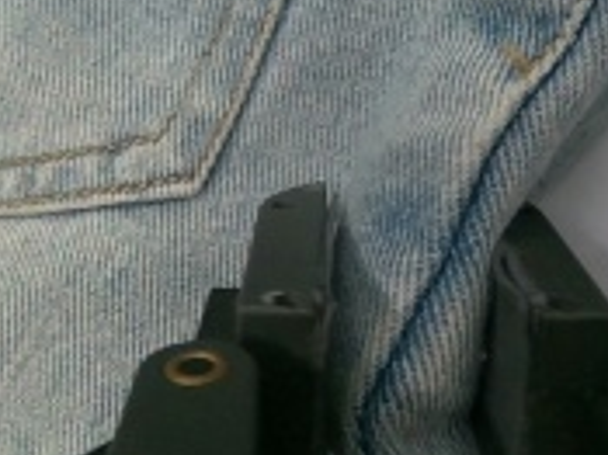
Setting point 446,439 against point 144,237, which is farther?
point 144,237

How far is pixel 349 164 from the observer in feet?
0.317

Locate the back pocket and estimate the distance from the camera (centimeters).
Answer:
[85, 39], 12.0 centimeters

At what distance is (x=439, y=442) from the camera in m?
0.083

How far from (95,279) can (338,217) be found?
4.0 centimetres

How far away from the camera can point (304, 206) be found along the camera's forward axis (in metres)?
0.092

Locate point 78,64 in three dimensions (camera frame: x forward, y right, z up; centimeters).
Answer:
(12.0, -3.6, 2.6)

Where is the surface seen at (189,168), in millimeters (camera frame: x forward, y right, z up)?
(109, -16, 9)

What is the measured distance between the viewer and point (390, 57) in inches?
3.81

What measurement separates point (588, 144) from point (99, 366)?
0.241ft

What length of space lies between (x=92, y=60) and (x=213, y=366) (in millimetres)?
68

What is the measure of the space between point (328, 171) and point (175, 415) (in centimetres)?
4.4

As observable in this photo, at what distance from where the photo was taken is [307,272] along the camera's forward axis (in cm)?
7.8

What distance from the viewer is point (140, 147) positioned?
11.3cm

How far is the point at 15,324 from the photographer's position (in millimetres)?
114

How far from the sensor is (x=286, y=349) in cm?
7.2

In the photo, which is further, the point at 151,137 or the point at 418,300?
the point at 151,137
